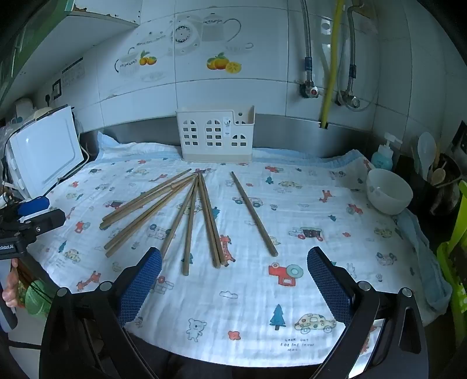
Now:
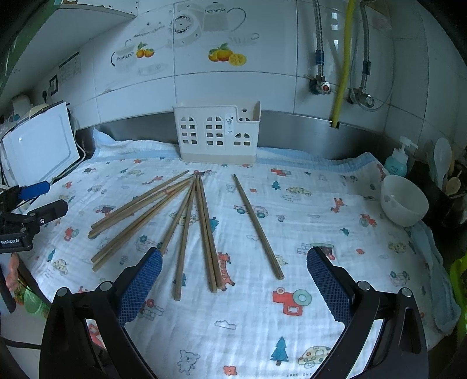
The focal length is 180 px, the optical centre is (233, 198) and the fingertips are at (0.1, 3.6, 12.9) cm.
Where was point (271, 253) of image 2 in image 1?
[266, 235]
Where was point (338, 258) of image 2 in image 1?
[326, 240]
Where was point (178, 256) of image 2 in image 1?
[185, 239]
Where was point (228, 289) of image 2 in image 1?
[230, 265]
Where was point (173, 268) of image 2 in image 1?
[181, 249]
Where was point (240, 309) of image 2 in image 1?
[241, 281]
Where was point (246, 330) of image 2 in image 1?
[247, 299]
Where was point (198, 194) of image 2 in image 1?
[201, 188]
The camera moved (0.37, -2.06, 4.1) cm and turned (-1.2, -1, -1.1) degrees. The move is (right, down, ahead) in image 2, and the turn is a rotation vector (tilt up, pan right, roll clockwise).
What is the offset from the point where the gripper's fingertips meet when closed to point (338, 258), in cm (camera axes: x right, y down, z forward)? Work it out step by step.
In image 1: (326, 240)
Lens distortion: too large to triangulate
Estimated depth ≈ 20.9 cm
Right of the camera ≈ 14.6 cm
Down from the camera ≈ 8.4 cm
From the fingertips = (right, down, depth) - fingertips = (14.6, 8.4, 20.9) - (0.1, 3.6, 12.9) = (14.5, 4.8, 8.0) cm
Would closing now pinch that exact spot? no
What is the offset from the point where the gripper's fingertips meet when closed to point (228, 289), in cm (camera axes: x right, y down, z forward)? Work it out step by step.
In image 1: (230, 265)
Lens distortion: too large to triangulate
Estimated depth ≈ 18.5 cm
Right of the camera ≈ -0.5 cm
Down from the camera ≈ 10.4 cm
From the fingertips = (right, down, depth) - fingertips = (-0.5, 10.4, 18.5) - (0.1, 3.6, 12.9) = (-0.6, 6.8, 5.6) cm
Would closing now pinch that exact spot? no
